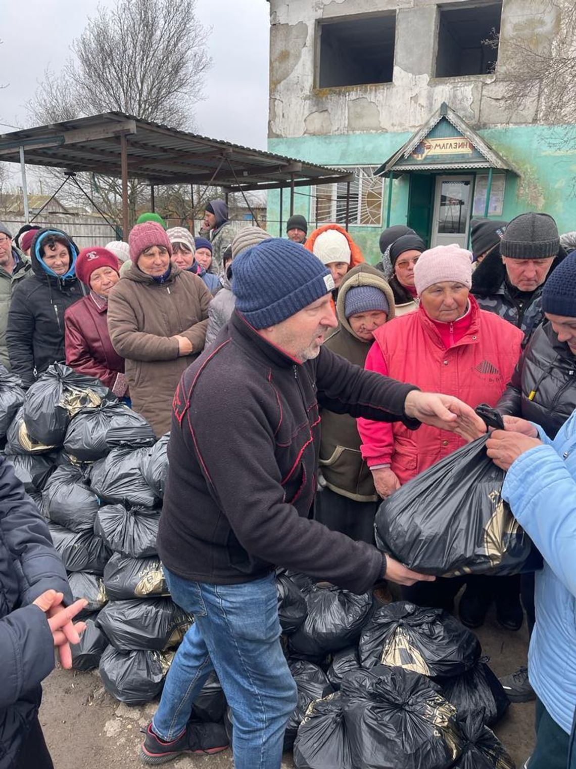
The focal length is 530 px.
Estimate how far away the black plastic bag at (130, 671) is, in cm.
227.1
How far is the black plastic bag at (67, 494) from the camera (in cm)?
264.1
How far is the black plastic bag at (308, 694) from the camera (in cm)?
213.7
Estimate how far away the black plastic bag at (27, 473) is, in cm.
296.3
